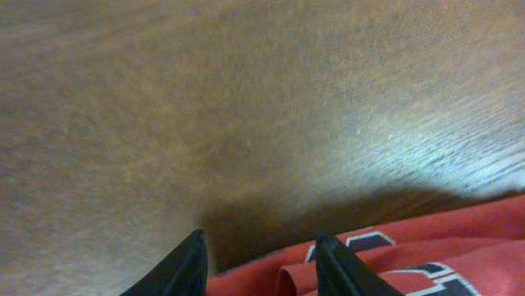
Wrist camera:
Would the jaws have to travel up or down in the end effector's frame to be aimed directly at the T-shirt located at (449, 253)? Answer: down
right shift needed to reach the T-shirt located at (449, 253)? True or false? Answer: true
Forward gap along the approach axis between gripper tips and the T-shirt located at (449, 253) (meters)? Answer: 0.022 meters
